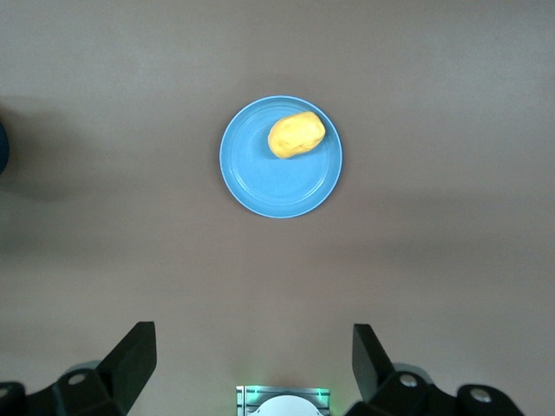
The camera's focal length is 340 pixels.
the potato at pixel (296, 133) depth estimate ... 50.5 cm
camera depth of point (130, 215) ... 59.4 cm
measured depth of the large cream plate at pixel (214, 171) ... no large cream plate in view
